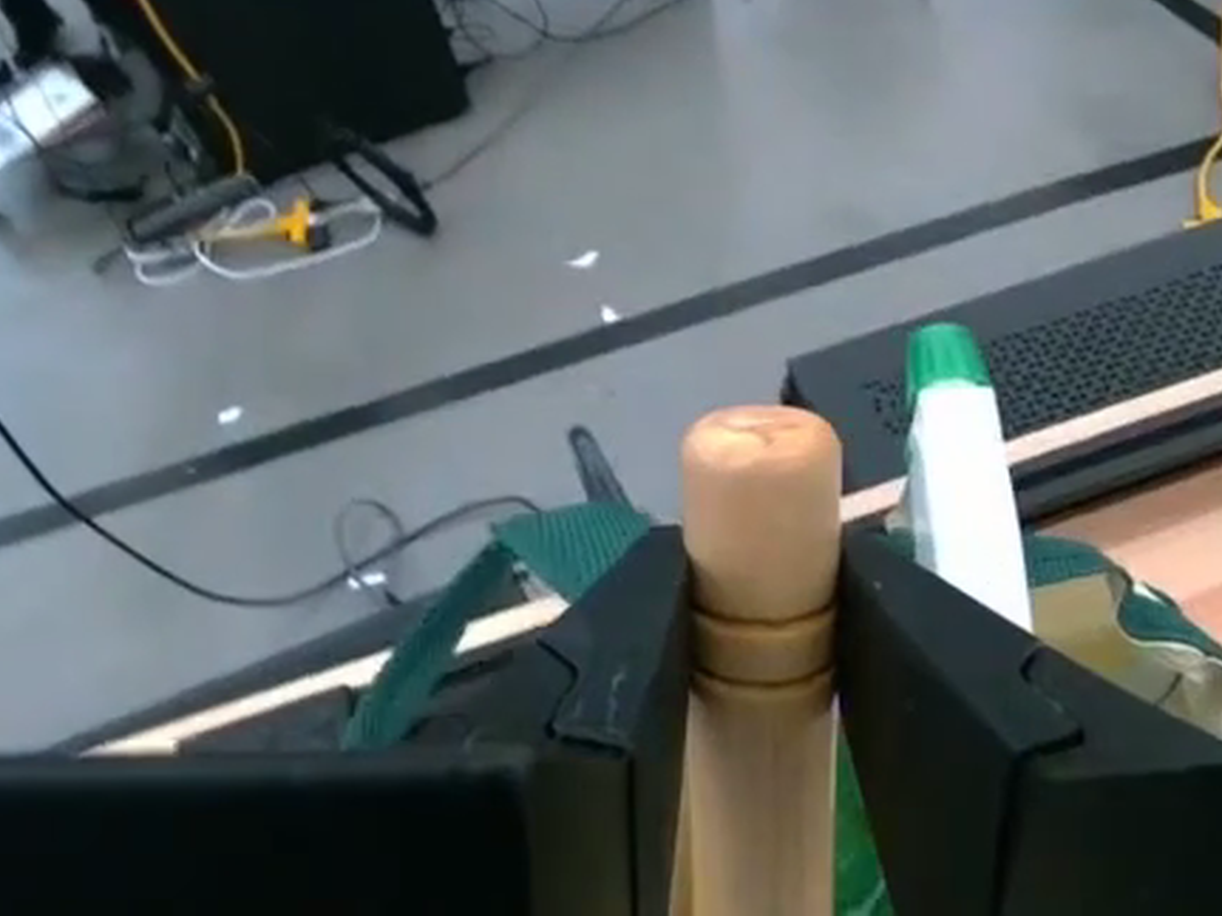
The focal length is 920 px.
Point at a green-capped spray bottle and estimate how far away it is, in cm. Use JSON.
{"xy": [956, 480], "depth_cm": 16.4}
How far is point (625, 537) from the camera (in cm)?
19.4
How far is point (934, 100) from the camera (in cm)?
200.7
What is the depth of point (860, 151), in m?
1.93
